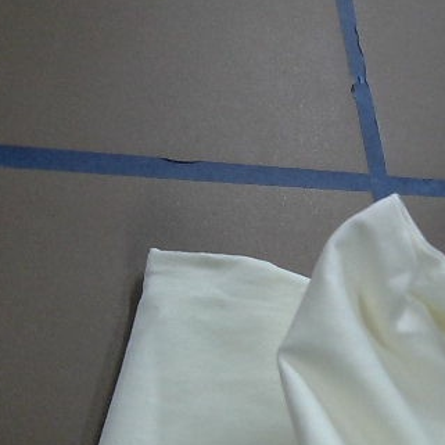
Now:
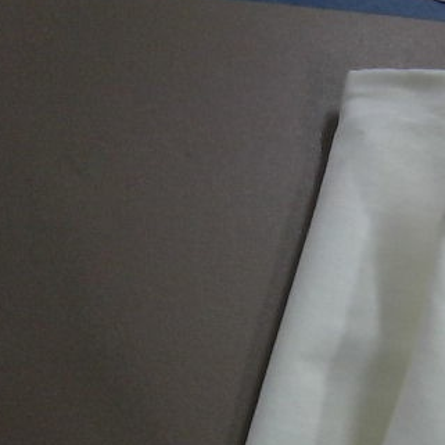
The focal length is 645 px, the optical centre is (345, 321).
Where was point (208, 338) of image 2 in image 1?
out of view
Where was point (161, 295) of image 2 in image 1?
out of view
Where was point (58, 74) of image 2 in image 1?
out of view
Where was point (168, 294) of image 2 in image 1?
out of view
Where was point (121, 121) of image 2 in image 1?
out of view
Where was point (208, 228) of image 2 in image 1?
out of view
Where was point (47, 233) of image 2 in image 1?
out of view
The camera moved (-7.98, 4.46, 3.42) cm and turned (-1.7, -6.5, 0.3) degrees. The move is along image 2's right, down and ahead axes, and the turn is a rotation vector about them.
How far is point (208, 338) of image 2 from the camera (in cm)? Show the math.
Same point in image 1: out of view, so can't triangulate
Estimated depth ≈ 18.3 cm
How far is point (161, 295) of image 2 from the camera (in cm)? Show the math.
Same point in image 1: out of view, so can't triangulate
Estimated depth ≈ 18.4 cm
